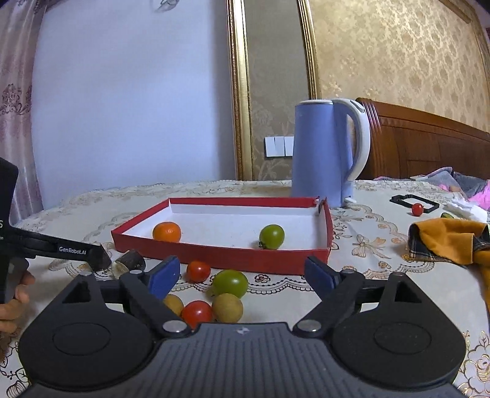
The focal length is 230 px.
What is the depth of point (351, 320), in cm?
5.5
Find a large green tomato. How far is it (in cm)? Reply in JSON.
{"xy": [228, 281], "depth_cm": 21.0}
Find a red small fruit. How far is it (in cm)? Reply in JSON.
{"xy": [417, 209], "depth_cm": 37.1}
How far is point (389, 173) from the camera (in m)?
0.992
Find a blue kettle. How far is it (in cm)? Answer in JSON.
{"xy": [325, 170], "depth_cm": 45.0}
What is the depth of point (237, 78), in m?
0.888
